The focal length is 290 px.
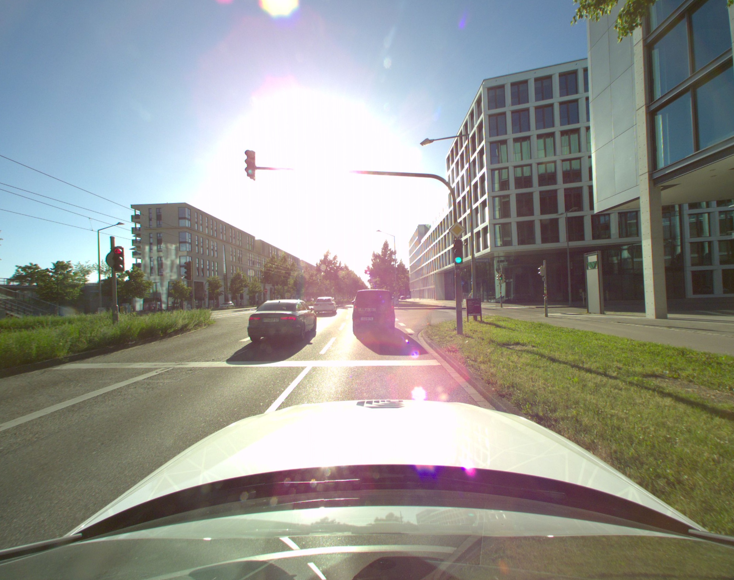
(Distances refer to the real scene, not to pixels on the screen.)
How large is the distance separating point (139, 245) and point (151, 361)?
80089mm

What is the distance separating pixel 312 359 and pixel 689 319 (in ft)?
55.6

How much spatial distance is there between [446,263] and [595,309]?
40.6 metres

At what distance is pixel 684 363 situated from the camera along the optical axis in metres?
5.22

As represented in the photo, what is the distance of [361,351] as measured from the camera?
7732 millimetres

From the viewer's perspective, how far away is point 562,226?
32886 mm

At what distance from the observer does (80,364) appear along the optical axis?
7183 mm

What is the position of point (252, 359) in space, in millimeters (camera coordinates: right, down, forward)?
(-2789, 1677, 7082)

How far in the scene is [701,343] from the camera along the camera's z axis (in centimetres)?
787

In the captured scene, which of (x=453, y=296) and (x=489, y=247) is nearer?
(x=489, y=247)

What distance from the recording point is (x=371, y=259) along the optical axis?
183 feet

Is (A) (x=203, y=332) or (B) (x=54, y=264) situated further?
(B) (x=54, y=264)

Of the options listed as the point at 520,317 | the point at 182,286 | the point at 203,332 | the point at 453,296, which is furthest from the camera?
the point at 453,296

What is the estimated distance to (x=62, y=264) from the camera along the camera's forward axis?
29912mm

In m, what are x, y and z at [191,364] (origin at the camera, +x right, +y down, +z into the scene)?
(-4.02, 1.69, 6.69)

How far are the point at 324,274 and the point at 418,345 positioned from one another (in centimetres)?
4848

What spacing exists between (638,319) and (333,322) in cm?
1541

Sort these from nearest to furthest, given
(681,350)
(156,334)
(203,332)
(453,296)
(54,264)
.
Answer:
(681,350)
(156,334)
(203,332)
(54,264)
(453,296)

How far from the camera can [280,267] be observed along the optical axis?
209ft

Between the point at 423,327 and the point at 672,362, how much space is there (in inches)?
306

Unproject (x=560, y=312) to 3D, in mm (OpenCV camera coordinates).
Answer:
(13814, 1581, 19868)

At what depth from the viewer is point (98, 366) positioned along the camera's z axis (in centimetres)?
682

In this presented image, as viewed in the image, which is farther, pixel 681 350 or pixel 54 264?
pixel 54 264
